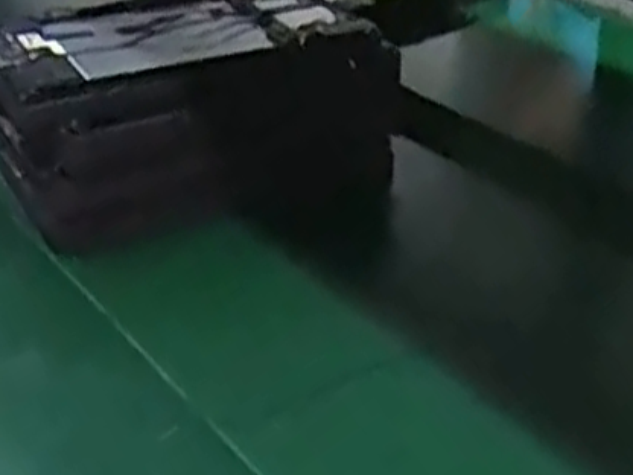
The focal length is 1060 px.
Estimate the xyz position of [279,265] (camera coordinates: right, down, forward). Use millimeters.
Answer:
(-26, 19, 729)

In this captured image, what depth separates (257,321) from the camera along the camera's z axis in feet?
2.417

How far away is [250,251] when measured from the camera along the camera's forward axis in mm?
714

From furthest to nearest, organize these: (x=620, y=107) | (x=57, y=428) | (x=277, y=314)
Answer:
(x=620, y=107)
(x=277, y=314)
(x=57, y=428)

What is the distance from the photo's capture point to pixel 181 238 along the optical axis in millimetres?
682

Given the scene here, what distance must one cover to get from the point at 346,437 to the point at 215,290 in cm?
23.6

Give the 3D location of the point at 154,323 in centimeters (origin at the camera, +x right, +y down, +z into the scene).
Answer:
(-10.8, 5.8, 70.4)

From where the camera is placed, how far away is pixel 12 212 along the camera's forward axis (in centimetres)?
66.0

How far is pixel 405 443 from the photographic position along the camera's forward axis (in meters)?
0.496

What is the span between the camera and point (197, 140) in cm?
65.2

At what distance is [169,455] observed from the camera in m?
0.478

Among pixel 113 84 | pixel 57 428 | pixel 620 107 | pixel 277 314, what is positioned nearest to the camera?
pixel 57 428

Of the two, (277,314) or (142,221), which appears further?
(277,314)

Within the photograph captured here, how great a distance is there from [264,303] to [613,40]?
0.503 metres

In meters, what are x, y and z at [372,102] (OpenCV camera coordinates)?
(0.037, -0.090, 0.717)

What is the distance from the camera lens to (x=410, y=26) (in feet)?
3.412

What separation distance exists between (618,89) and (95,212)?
0.626 meters

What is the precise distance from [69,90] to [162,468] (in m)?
0.267

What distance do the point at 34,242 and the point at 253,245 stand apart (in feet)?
0.486

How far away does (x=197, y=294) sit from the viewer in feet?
2.324

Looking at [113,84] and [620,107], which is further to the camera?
[620,107]

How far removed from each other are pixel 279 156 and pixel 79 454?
0.276 meters

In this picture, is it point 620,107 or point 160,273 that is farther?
point 620,107
